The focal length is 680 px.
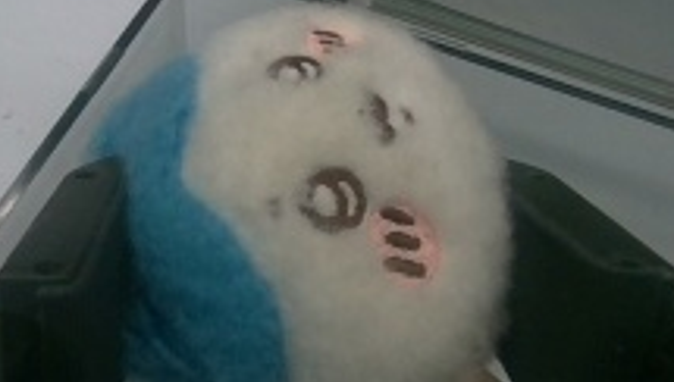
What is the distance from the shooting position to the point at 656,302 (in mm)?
71

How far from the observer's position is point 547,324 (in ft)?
0.26

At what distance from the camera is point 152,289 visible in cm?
7.7

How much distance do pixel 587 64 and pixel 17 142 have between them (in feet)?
0.37

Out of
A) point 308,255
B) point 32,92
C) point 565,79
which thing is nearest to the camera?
point 308,255

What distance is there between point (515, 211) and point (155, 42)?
0.07 m

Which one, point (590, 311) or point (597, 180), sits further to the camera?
point (597, 180)

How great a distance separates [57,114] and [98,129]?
67 mm

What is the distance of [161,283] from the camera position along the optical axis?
7.6cm

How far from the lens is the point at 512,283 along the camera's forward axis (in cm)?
8.5

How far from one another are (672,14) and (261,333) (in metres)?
0.16

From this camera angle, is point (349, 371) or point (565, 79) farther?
point (565, 79)

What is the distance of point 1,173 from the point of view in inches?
5.31

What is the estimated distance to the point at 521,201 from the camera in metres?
0.08

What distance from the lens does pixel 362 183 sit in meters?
0.07

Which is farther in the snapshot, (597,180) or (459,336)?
(597,180)

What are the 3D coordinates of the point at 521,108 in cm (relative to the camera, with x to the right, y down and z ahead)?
(3.1, -1.4, 12.3)

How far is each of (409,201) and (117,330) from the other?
0.117 ft

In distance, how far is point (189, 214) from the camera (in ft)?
0.24

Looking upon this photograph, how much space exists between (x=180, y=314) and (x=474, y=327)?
0.107 ft

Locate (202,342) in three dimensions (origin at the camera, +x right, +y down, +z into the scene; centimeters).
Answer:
(-1.5, 1.7, 7.5)

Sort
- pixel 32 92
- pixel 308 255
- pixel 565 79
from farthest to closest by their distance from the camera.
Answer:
pixel 32 92, pixel 565 79, pixel 308 255

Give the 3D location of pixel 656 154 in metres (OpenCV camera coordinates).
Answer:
(0.052, -0.006, 0.123)
